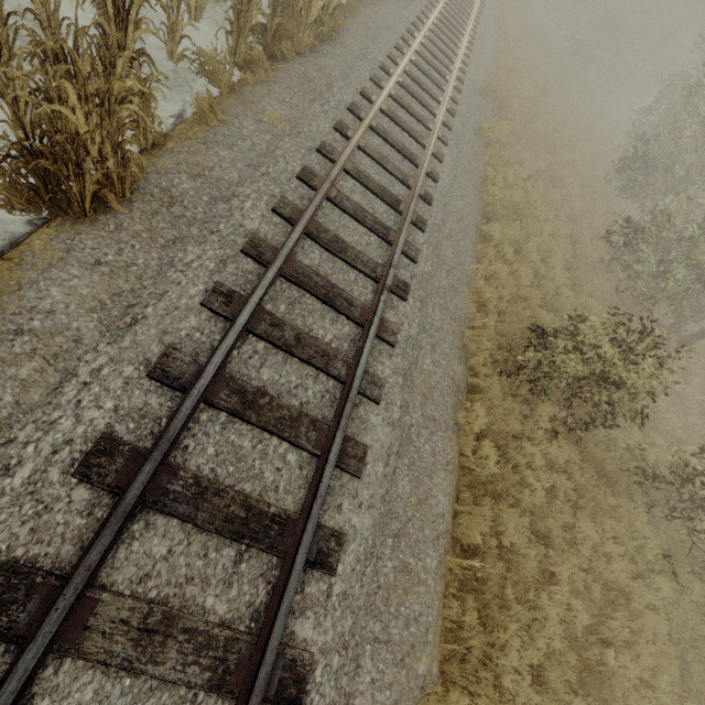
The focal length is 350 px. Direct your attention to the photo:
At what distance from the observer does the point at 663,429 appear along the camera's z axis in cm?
940

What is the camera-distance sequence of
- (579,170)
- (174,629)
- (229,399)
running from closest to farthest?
(174,629) → (229,399) → (579,170)

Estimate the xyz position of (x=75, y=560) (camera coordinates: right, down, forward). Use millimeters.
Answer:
(-2075, 1555, 2641)

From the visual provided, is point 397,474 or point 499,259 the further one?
point 499,259

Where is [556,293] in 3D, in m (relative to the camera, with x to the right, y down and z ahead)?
(5.82, -1.68, 10.05)

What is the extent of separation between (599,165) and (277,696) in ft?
84.7

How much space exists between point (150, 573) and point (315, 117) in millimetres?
7532

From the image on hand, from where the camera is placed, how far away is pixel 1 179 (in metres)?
3.91

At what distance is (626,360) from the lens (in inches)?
255

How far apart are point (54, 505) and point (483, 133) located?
44.4ft

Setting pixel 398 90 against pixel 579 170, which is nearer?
pixel 398 90

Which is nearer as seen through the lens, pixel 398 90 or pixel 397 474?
pixel 397 474

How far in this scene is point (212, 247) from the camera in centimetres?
440

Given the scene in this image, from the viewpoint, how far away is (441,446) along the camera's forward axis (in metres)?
5.14

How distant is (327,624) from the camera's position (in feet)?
10.9

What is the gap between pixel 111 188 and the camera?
3955mm

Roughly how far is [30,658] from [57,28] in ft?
24.0

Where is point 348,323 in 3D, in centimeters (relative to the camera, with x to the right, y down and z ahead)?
(-5, -41, 500)

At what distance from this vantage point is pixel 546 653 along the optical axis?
498 cm

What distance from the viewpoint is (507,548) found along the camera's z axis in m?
5.52

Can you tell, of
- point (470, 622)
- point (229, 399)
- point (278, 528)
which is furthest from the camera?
point (470, 622)

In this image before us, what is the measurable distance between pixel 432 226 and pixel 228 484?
615 cm

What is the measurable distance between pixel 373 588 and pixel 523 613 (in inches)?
103
